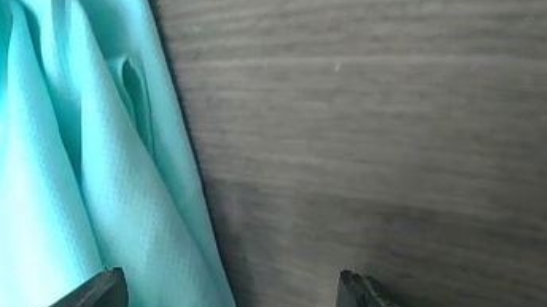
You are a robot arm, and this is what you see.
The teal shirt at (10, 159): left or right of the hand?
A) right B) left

B

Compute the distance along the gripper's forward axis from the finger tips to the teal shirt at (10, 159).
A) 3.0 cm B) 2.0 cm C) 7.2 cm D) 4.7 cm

D

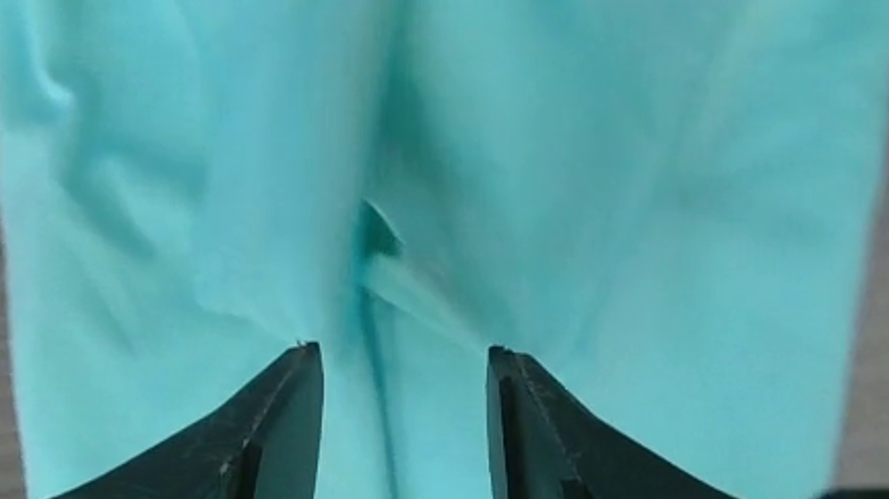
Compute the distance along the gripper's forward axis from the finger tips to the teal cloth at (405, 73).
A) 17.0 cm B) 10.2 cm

B

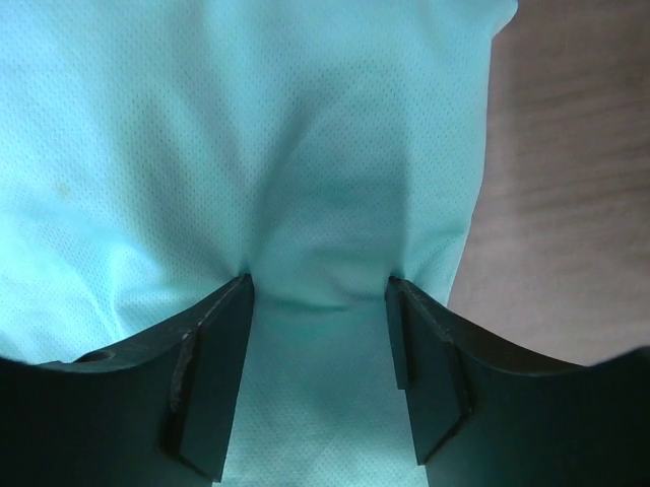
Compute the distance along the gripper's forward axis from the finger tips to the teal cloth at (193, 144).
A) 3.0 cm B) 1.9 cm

A

